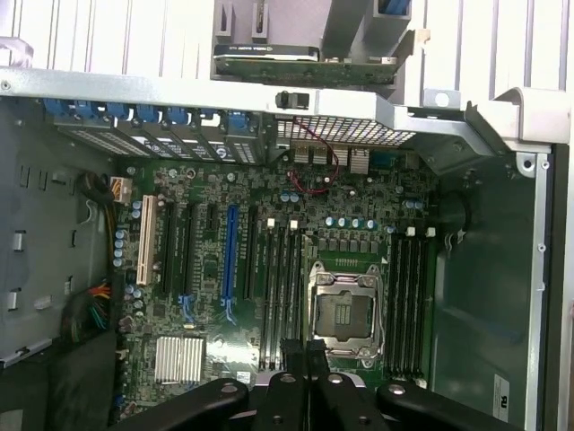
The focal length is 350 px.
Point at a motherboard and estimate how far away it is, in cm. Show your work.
Pixel: (239, 262)
Edges: (124, 288), (432, 280)
Size in pixels = sqrt((432 - 124)**2 + (288 - 280)**2) = 308 px
Real size ~ 30.5 cm
Depth = focal length * real size / size in pixels = 350 * 30.5 / 308 = 34.7 cm
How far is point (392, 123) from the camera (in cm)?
22.2
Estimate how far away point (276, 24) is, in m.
0.371
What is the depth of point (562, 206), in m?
0.207
